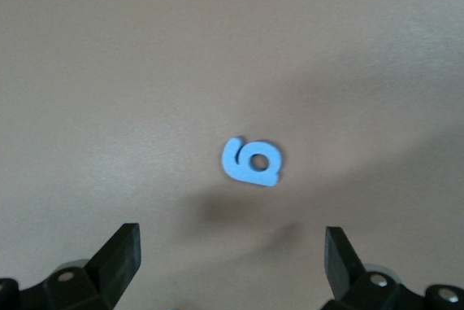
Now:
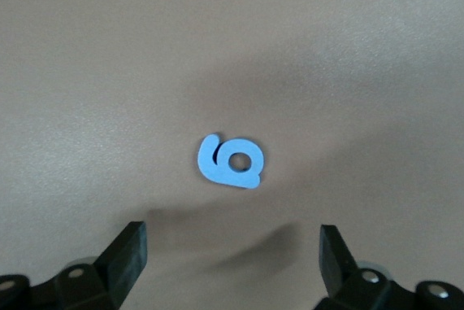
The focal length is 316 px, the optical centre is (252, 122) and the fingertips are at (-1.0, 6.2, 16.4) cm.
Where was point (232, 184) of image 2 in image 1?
[252, 182]
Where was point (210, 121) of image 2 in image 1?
[233, 126]
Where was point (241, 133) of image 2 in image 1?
[261, 137]
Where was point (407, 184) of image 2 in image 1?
[428, 185]
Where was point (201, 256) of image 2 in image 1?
[222, 246]
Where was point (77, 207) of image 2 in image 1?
[127, 198]
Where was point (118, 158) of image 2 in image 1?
[158, 158]
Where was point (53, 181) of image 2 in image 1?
[109, 177]
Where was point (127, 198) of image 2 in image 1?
[166, 192]
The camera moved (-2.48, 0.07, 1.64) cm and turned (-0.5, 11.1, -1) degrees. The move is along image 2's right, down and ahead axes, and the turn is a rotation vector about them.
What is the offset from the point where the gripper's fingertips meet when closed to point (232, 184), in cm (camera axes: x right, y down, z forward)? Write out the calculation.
In image 1: (252, 182)
Lens distortion: small
With the camera's turn undone = (252, 182) rotated by (0.5, -11.1, 1) degrees = (189, 180)
Shift in x = 189 − 232 = -43 px
Pixels from centre = 189 − 252 = -63 px
Depth = (focal length × move right − pixels from centre × move ahead) ÷ shift = (316 × (-2.48) − (-63) × 1.64) ÷ (-43) = (-783.68 − (-103.32)) ÷ (-43) = -680.36 ÷ (-43) = 15.8 cm
Right of the camera = (x − centre x) × depth ÷ focal length = (232 − 252) × 15.8 ÷ 316 = -1.0 cm
Down from the camera = (y − centre y) × depth ÷ focal length = (184 − 122) × 15.8 ÷ 316 = 3.1 cm
From the fingertips = (right, down, depth) − fingertips = (-1.0, 3.1, 15.8) − (-1.0, 6.2, 16.4) = (0.0, -3.1, -0.6) cm
Would closing now pinch that exact spot? no
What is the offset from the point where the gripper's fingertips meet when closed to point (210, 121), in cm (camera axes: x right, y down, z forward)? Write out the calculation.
In image 1: (233, 126)
Lens distortion: small
With the camera's turn undone = (233, 126) rotated by (0.5, -11.1, 1) degrees = (170, 122)
Shift in x = 170 − 210 = -40 px
Pixels from centre = 170 − 252 = -82 px
Depth = (focal length × move right − pixels from centre × move ahead) ÷ shift = (316 × (-2.48) − (-82) × 1.64) ÷ (-40) = (-783.68 − (-134.48)) ÷ (-40) = -649.2 ÷ (-40) = 16.2 cm
Right of the camera = (x − centre x) × depth ÷ focal length = (210 − 252) × 16.2 ÷ 316 = -2.2 cm
Down from the camera = (y − centre y) × depth ÷ focal length = (121 − 122) × 16.2 ÷ 316 = -0.1 cm
From the fingertips = (right, down, depth) − fingertips = (-2.2, -0.1, 16.2) − (-1.0, 6.2, 16.4) = (-1.2, -6.3, -0.2) cm
Would closing now pinch that exact spot? no
